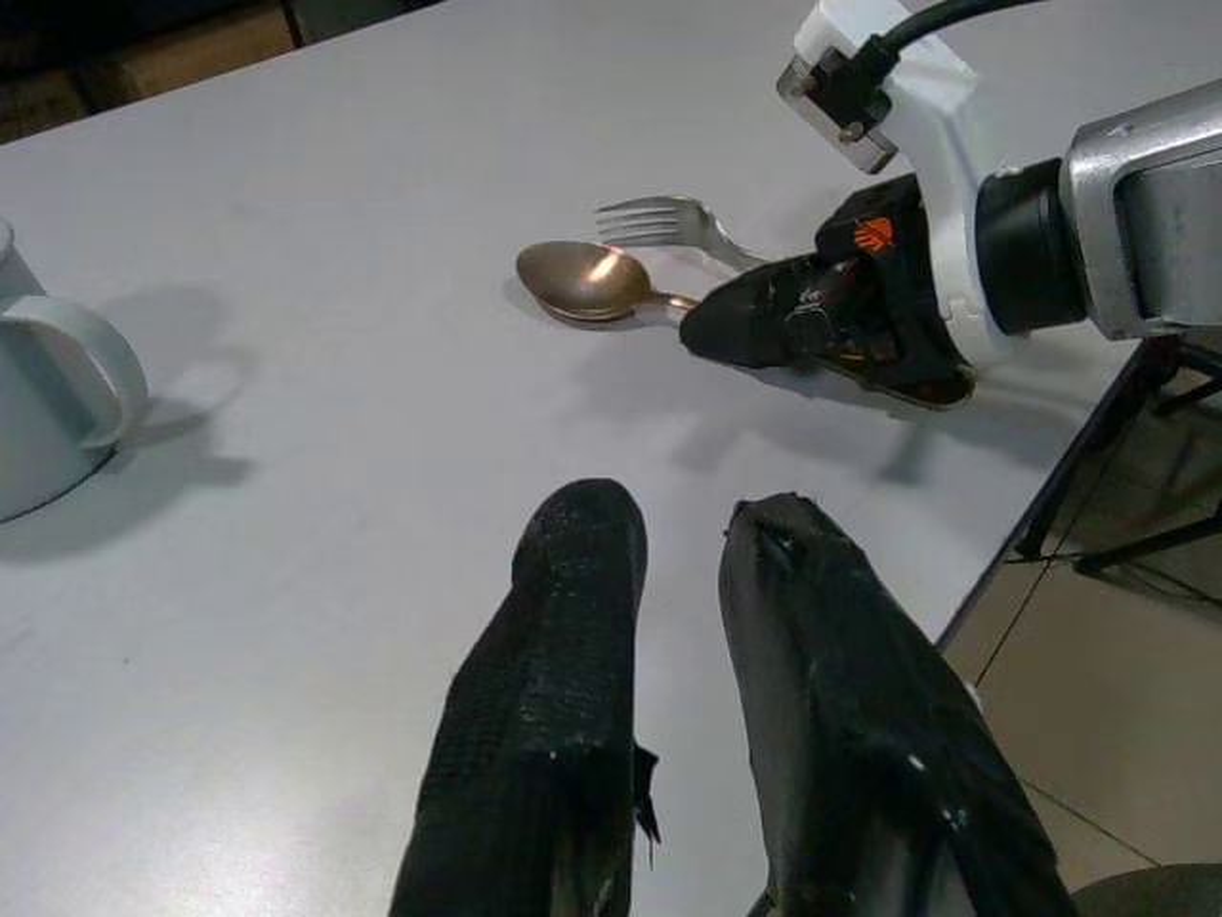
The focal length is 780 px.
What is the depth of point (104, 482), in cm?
27.7
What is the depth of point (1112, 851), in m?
0.807
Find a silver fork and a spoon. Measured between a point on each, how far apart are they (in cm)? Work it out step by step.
Silver fork: pixel (673, 218), depth ≈ 34.4 cm
Spoon: pixel (583, 281), depth ≈ 32.7 cm
Difference across the image ≈ 5.0 cm
Depth difference = 34.4 - 32.7 = 1.7 cm
Distance = √(difference across the image² + depth difference²) = √(5.0² + 1.7²) = 5.3 cm
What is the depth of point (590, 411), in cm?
28.4
